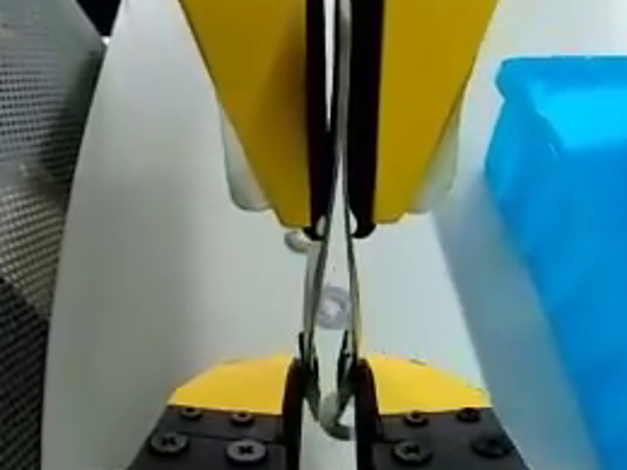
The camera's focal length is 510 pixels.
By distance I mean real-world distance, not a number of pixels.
(1) what is distance between point (x=215, y=119) and point (x=461, y=160)
Solution: 11.4 cm
(2) what is distance between point (x=553, y=338) and point (x=365, y=155)
Solution: 14.1 cm
(3) what is distance between point (x=466, y=181) and point (x=567, y=227)
Solution: 6.5 cm
